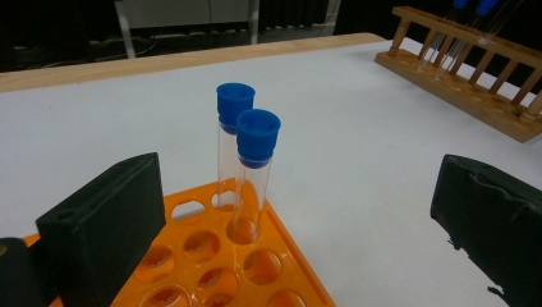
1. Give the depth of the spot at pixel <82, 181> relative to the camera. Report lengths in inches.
approximately 8.7 in
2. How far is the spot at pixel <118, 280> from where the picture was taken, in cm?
approximately 6.5 cm
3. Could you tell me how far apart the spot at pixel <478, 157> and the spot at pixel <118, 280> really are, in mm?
approximately 349 mm
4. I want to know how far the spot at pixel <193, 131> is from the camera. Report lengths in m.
approximately 0.282 m
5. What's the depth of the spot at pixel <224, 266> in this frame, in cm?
approximately 13.1 cm
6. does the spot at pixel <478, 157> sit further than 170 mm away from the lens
yep
